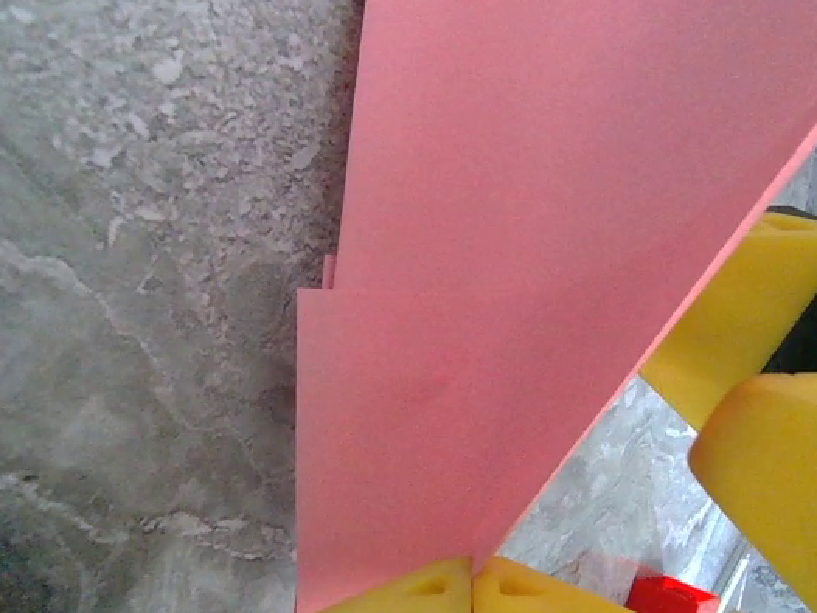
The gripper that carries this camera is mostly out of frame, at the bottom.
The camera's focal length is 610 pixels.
The red block is the target. How far do I shift sideways and vertically to align? 9.6 cm to the right, then 15.7 cm down.
How much must you move, and which ways, to put your fingers on the paper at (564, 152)? 1.3 cm to the right, then 6.1 cm up, then 2.1 cm forward.
How far ahead of the fingertips, along the gripper's axis, is the red block? ~14.5 cm.
